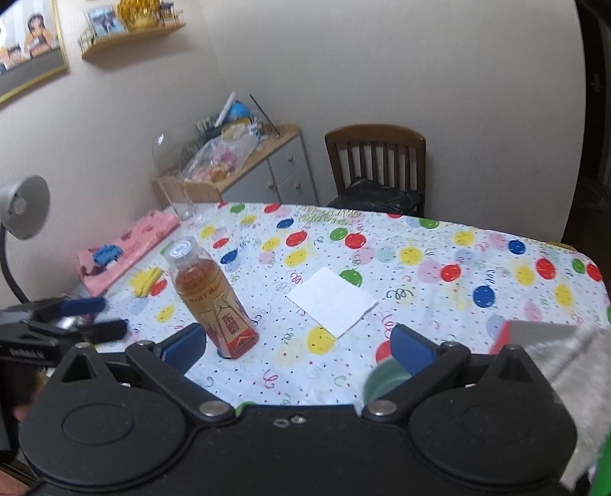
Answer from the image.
**From the camera's point of view, is the surface at (488,70) more than 1.5 metres away?
[1] Yes [2] No**
[2]

**Is it the surface at (303,464) or the surface at (412,223) that's farther from the camera?
[1] the surface at (412,223) [2] the surface at (303,464)**
[1]

**Depth order question: does the surface at (275,169) come after the surface at (341,251) going away from the camera?
[1] No [2] Yes**
[2]

**closer to camera: the surface at (478,306) or the surface at (490,86)?
[1] the surface at (478,306) [2] the surface at (490,86)**
[1]

